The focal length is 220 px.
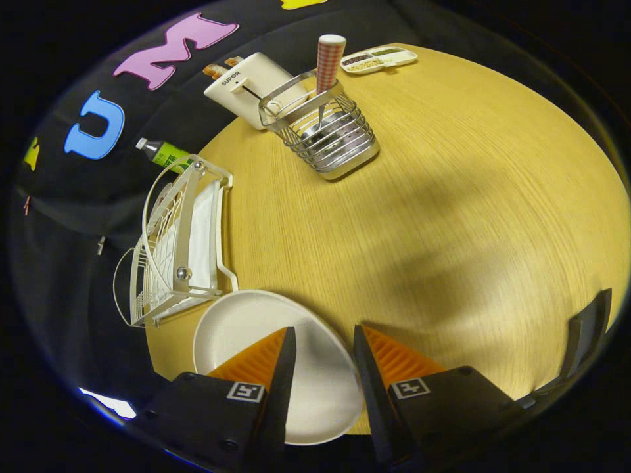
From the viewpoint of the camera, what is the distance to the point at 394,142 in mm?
193

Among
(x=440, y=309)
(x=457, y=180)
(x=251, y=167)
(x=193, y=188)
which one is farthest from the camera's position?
(x=251, y=167)

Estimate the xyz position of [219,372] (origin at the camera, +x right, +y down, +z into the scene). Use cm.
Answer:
(-4.8, 7.6, 7.8)

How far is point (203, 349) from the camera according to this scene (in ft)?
0.686

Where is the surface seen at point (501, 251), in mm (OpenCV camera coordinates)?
(132, 10, 110)

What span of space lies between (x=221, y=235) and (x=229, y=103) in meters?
0.256

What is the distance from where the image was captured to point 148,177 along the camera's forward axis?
0.662m

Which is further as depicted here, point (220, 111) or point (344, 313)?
point (220, 111)

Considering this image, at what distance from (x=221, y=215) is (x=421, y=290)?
28.5cm

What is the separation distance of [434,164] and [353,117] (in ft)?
0.280

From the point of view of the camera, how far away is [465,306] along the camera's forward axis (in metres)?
0.115

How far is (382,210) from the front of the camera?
17.7 centimetres

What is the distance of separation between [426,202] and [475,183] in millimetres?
49

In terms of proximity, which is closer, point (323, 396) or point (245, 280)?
point (323, 396)

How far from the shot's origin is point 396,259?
0.157 metres

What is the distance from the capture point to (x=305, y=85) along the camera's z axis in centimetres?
36.6

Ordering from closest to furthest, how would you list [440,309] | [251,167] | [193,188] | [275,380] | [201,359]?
[275,380], [440,309], [201,359], [193,188], [251,167]

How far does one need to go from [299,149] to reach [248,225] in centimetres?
14.4

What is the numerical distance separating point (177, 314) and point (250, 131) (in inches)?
18.52

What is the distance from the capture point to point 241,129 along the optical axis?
1.461ft

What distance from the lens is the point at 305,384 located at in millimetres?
150

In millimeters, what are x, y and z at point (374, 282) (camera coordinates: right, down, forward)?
(46, 41, 161)

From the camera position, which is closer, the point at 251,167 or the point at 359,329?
the point at 359,329
